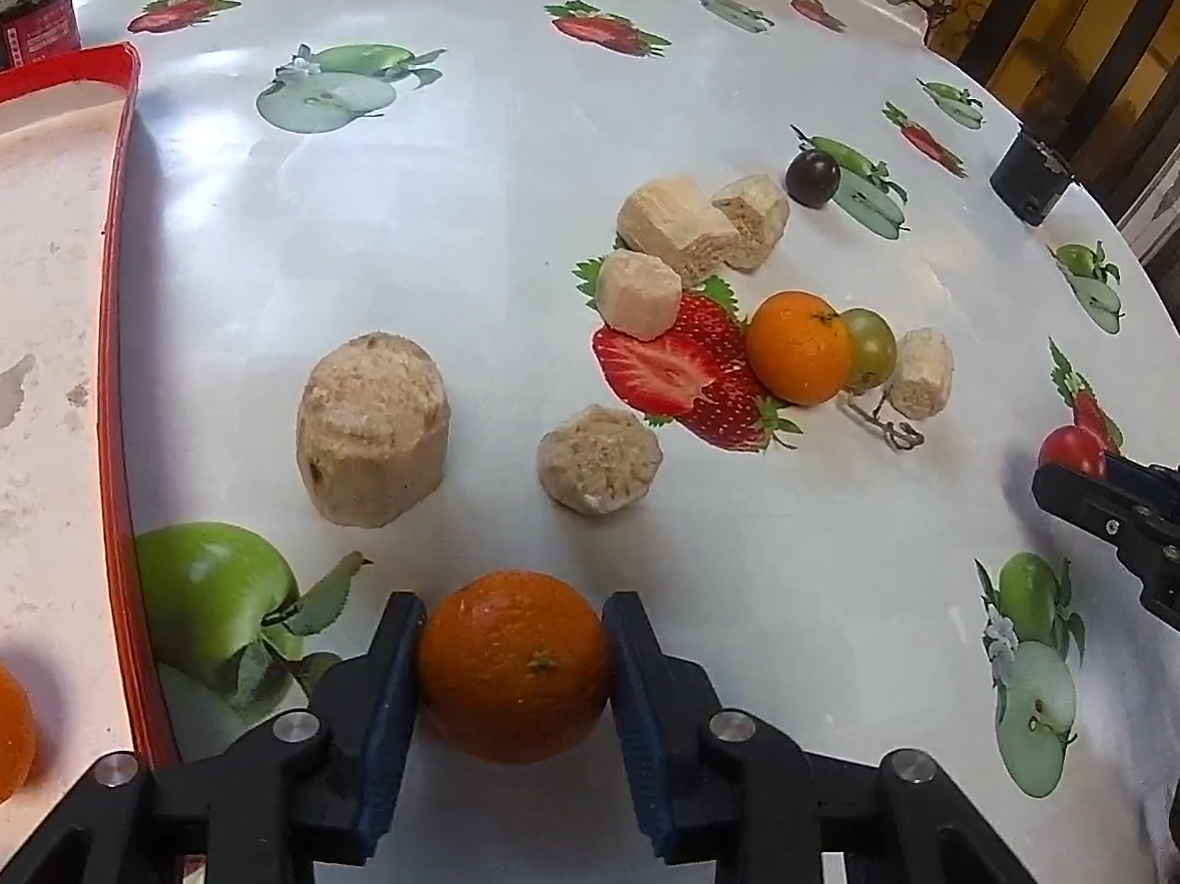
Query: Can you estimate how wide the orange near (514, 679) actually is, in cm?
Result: Close to 3.3 cm.
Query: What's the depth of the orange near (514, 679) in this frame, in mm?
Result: About 96 mm from the camera.
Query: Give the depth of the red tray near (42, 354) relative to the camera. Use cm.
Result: It's about 14.0 cm away.
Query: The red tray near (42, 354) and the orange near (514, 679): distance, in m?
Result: I get 0.158 m.
